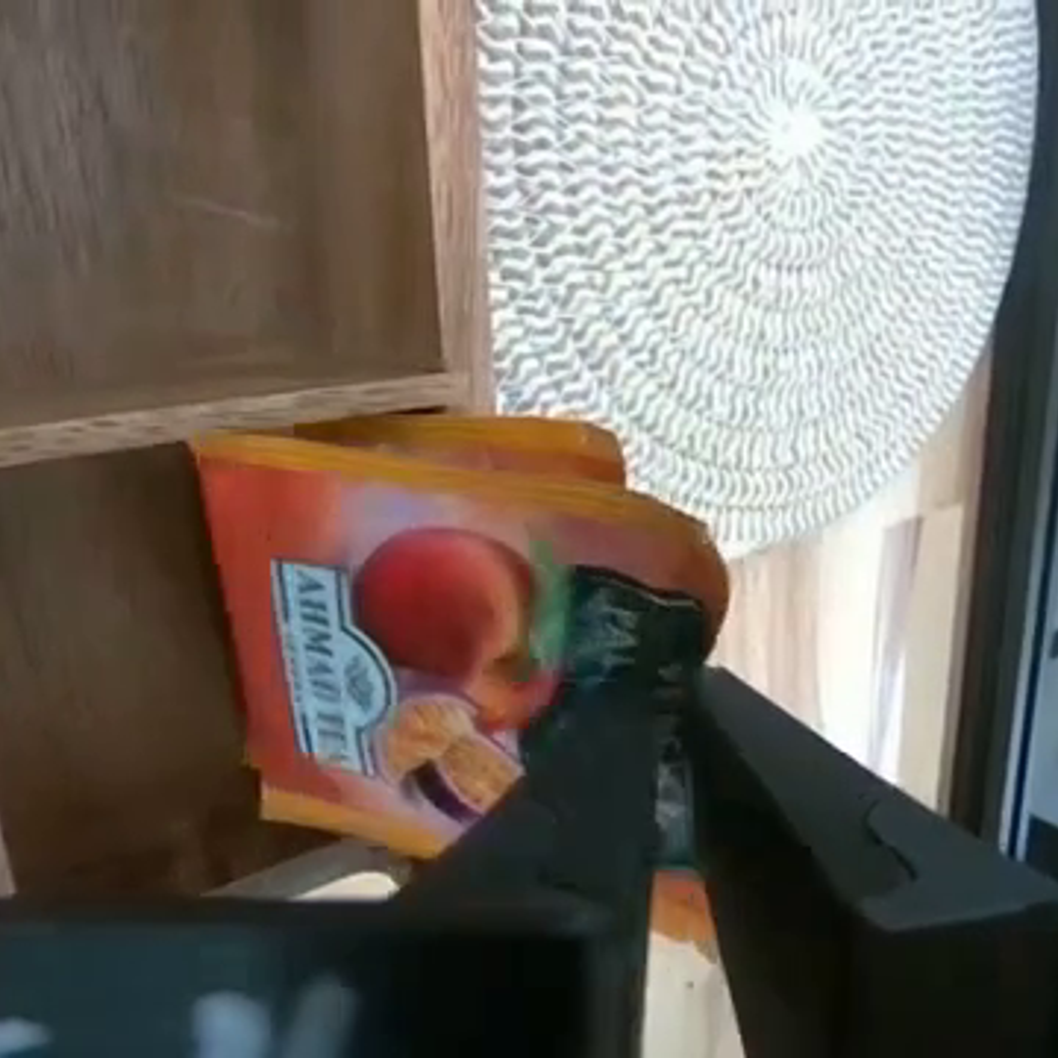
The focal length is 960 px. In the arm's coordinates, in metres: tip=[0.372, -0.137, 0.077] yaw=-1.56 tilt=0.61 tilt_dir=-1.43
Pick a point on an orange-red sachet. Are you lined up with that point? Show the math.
Orange-red sachet: at (418, 653)
Where the gripper would land, going straight down: (371, 528)
Offset right in the picture ≈ -0.018 m, ignoring height (the point only appears right of the landing spot because of the viewpoint)
Offset up in the picture ≈ -0.001 m
Picture right, in the arm's axes = (cos(yaw), sin(yaw)) = (cos(-1.56), sin(-1.56)) = (0.011, -1.000)
Picture up, in the arm's axes = (-sin(yaw), cos(yaw)) = (1.000, 0.011)
Move = offset right · picture right + offset up · picture up = -0.018 · (0.011, -1.000) + (-0.001) · (1.000, 0.011) = (-0.001, 0.018) m
New position = tip + move = (0.372, -0.137) + (-0.001, 0.018) = (0.371, -0.119) m
Distance to move = √((-0.001)² + 0.018²) = 0.018 m
Lined up (within 0.02 m)? 0.018 < 0.02, so yes
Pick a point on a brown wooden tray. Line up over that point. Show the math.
Brown wooden tray: at (77, 265)
Where the gripper would land, going straight down: (371, 528)
Offset right in the picture ≈ -0.043 m
Offset up in the picture ≈ 0.047 m
Picture right, in the arm's axes = (cos(yaw), sin(yaw)) = (cos(-1.56), sin(-1.56)) = (0.011, -1.000)
Picture up, in the arm's axes = (-sin(yaw), cos(yaw)) = (1.000, 0.011)
Move = offset right · picture right + offset up · picture up = -0.043 · (0.011, -1.000) + 0.047 · (1.000, 0.011) = (0.047, 0.044) m
New position = tip + move = (0.372, -0.137) + (0.047, 0.044) = (0.419, -0.093) m
Distance to move = √(0.047² + 0.044²) = 0.064 m
Lined up to begin with (within 0.02 m)? 0.064 ≥ 0.02, so no
